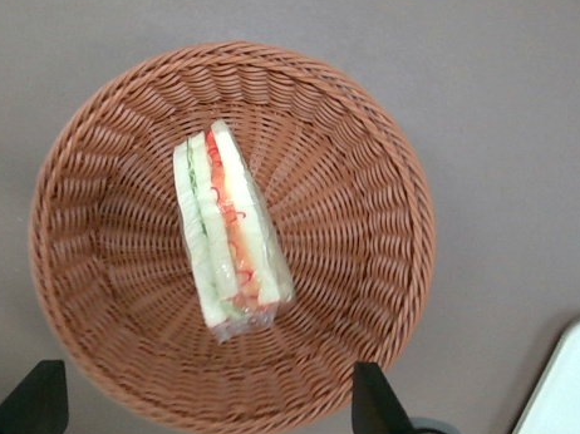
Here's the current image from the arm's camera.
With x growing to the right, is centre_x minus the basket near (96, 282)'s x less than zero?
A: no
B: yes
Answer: A
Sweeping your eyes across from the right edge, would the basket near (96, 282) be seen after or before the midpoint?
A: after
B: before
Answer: A
